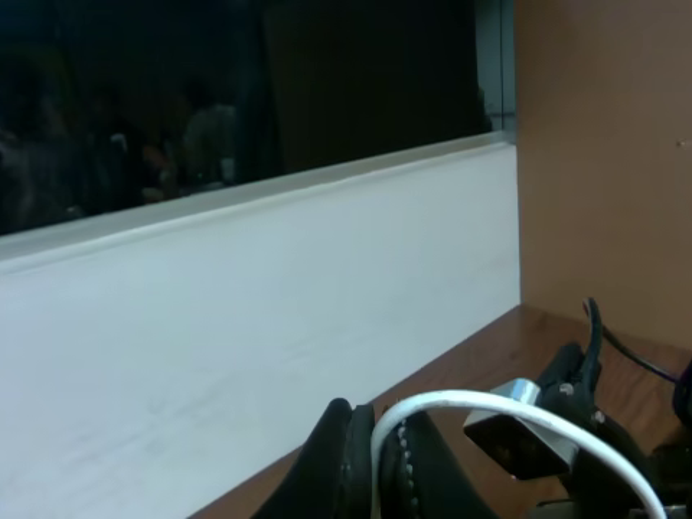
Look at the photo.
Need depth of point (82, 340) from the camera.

48.6 cm

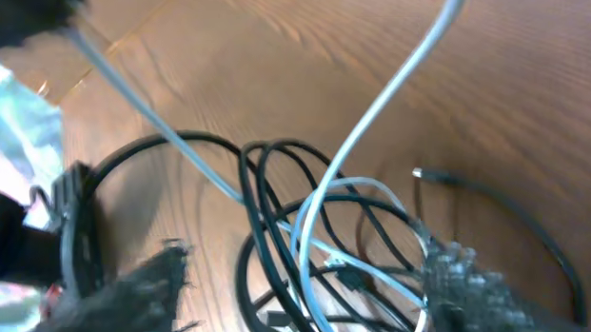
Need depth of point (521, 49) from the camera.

27.2 cm

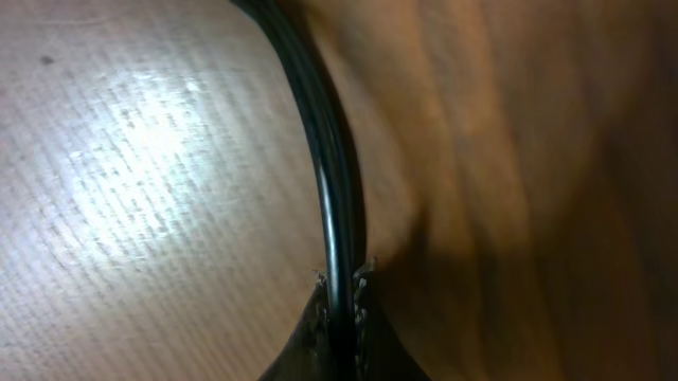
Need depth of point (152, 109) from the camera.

9.1 cm

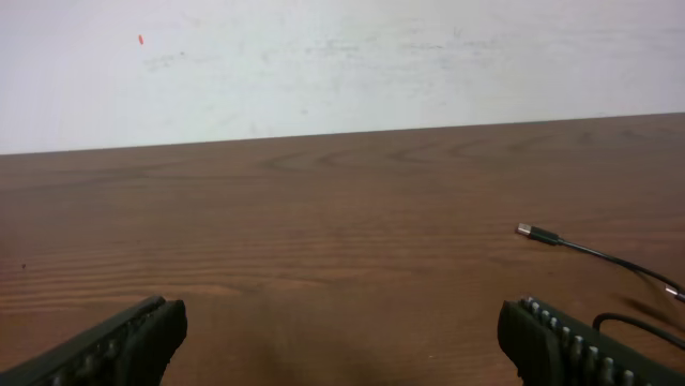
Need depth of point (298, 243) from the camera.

37.2 cm

